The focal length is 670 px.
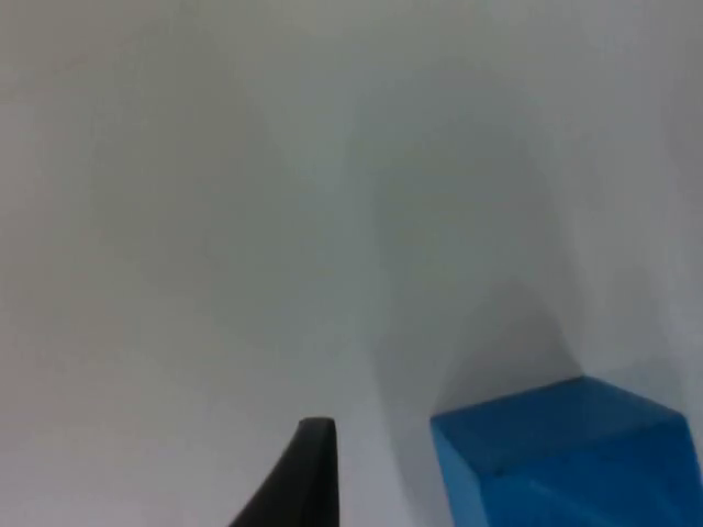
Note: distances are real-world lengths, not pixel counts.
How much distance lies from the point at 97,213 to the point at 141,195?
12 mm

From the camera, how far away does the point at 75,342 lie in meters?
0.182

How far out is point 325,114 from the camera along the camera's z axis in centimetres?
18.9

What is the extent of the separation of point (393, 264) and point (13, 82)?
0.113 m

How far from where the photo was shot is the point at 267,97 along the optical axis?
0.188 meters

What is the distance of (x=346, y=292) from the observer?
0.188 m

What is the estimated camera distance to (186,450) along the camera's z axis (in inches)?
7.23

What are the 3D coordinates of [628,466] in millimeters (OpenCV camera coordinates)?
(58, 41, 146)

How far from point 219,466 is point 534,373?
9.2cm

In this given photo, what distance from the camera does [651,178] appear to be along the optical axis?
0.197 m

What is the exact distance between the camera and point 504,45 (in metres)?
0.194

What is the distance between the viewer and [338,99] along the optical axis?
0.621 ft

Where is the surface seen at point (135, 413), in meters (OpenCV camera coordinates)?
(-0.059, 0.037, 0.183)

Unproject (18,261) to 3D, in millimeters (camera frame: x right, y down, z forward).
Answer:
(-90, -4, 181)

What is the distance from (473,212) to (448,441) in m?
0.065

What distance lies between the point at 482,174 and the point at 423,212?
0.067 ft

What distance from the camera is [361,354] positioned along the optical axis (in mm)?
188

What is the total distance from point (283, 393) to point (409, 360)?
0.118ft
